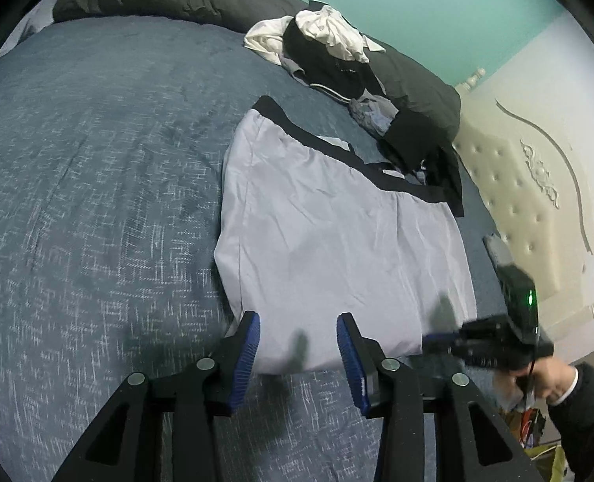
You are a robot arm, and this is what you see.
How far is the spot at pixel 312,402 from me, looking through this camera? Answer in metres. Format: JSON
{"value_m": 0.185}
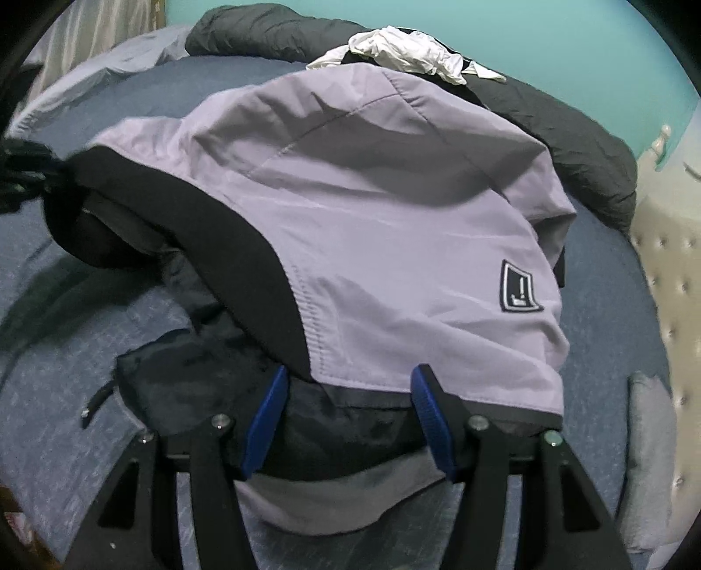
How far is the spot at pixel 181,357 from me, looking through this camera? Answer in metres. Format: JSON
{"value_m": 0.139}
